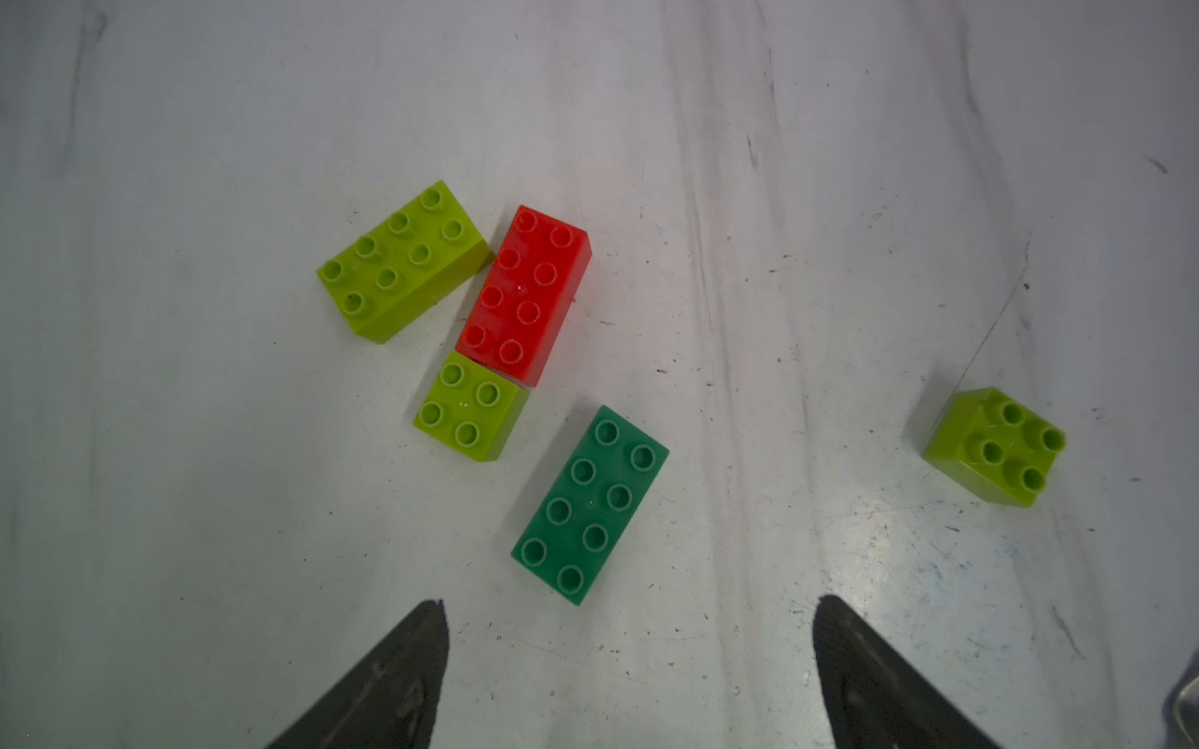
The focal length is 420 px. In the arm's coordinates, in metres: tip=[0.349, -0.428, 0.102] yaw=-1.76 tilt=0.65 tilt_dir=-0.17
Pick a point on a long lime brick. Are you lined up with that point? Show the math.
Long lime brick: at (401, 259)
Spot straight below the gripper: (624, 546)
Error right in the picture ≈ -0.089 m
Error up in the picture ≈ 0.106 m
Picture right, in the arm's axes = (cos(yaw), sin(yaw)) = (cos(-1.76), sin(-1.76)) = (-0.188, -0.982)
Picture up, in the arm's axes = (-sin(yaw), cos(yaw)) = (0.982, -0.188)
Move = error right · picture right + error up · picture up = -0.089 · (-0.188, -0.982) + 0.106 · (0.982, -0.188) = (0.121, 0.067) m
New position = tip + move = (0.349, -0.428) + (0.121, 0.067) = (0.470, -0.361) m
Length of the move = √(0.121² + 0.067²) = 0.138 m
Lined up (within 0.02 m)? 0.138 ≥ 0.02, so no
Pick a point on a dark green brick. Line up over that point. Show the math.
Dark green brick: at (591, 506)
Spot straight below the gripper: (624, 546)
Error right in the picture ≈ -0.012 m
Error up in the picture ≈ 0.016 m
Picture right, in the arm's axes = (cos(yaw), sin(yaw)) = (cos(-1.76), sin(-1.76)) = (-0.188, -0.982)
Picture up, in the arm's axes = (-sin(yaw), cos(yaw)) = (0.982, -0.188)
Move = error right · picture right + error up · picture up = -0.012 · (-0.188, -0.982) + 0.016 · (0.982, -0.188) = (0.018, 0.009) m
New position = tip + move = (0.349, -0.428) + (0.018, 0.009) = (0.367, -0.419) m
Length of the move = √(0.018² + 0.009²) = 0.02012 m
Lined up before moving (within 0.02 m)? 0.02012 ≥ 0.02, so no
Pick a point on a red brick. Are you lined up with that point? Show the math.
Red brick: at (525, 295)
Spot straight below the gripper: (624, 546)
Error right in the picture ≈ -0.039 m
Error up in the picture ≈ 0.092 m
Picture right, in the arm's axes = (cos(yaw), sin(yaw)) = (cos(-1.76), sin(-1.76)) = (-0.188, -0.982)
Picture up, in the arm's axes = (-sin(yaw), cos(yaw)) = (0.982, -0.188)
Move = error right · picture right + error up · picture up = -0.039 · (-0.188, -0.982) + 0.092 · (0.982, -0.188) = (0.098, 0.021) m
New position = tip + move = (0.349, -0.428) + (0.098, 0.021) = (0.447, -0.407) m
Length of the move = √(0.098² + 0.021²) = 0.100 m
Lined up (within 0.02 m)? 0.100 ≥ 0.02, so no
